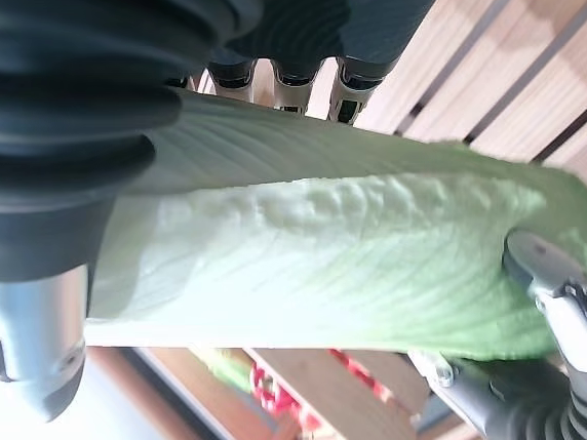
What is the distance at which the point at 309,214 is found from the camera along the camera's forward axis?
99mm

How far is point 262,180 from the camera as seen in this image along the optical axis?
3.85 inches

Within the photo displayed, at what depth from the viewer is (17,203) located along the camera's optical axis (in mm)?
47

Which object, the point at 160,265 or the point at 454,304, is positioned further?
the point at 454,304

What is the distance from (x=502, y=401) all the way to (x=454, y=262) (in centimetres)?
8.0

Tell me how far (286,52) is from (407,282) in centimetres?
8.6

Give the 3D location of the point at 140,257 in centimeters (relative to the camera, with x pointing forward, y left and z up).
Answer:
(8.3, 4.1, -1.0)

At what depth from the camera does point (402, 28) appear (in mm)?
94

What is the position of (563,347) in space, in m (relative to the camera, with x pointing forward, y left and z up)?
(0.134, -0.107, -0.051)

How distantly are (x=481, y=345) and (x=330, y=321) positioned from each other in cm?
8.6

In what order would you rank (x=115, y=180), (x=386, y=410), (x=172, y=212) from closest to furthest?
(x=115, y=180), (x=172, y=212), (x=386, y=410)

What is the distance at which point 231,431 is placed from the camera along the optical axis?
667 mm

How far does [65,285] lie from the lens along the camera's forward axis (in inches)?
2.44

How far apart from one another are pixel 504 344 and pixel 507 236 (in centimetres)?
5.2

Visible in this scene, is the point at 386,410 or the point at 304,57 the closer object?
the point at 304,57

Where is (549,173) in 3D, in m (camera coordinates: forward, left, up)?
(0.185, -0.135, 0.024)

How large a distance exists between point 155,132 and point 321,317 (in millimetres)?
79

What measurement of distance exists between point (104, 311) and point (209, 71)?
8.4 centimetres

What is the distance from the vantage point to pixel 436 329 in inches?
5.32

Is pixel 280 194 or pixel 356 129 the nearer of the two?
pixel 280 194

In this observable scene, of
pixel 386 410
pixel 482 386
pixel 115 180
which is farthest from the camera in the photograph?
pixel 386 410

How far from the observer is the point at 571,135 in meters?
0.412

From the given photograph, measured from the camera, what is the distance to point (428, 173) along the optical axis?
0.131 meters
